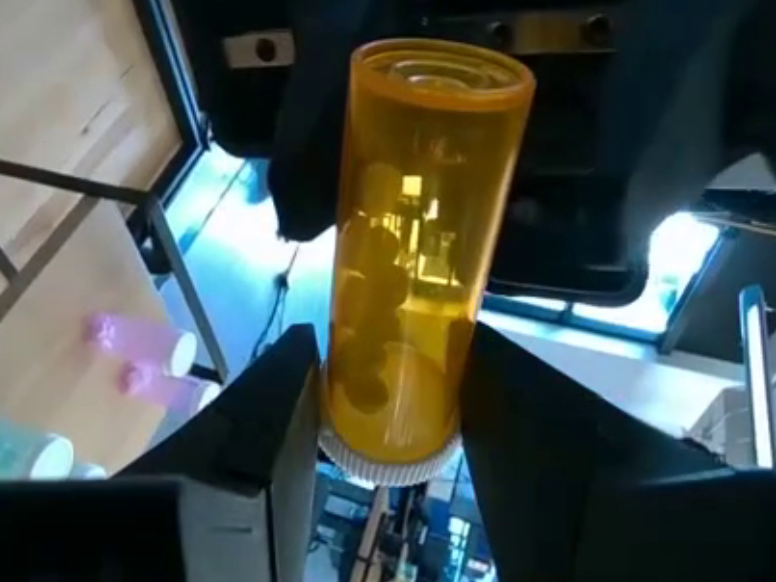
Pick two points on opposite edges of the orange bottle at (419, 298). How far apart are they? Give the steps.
Physical size ≈ 6.8 cm
Edge pixels: (401, 484), (446, 41)
Size in pixels = sqrt((446 - 401)^2 + (484 - 41)^2) = 445 px
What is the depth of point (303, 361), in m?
0.088
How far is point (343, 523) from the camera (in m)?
3.312
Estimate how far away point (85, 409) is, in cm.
38.8
